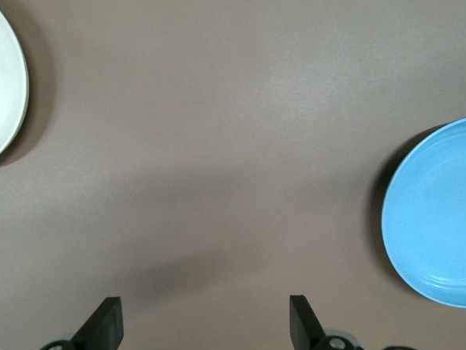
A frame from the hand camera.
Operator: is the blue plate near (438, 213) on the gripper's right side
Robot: yes
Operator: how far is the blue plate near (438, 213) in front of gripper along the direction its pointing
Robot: 15.7 centimeters
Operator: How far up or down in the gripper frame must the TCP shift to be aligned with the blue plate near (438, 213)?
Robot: up 1.7 centimeters
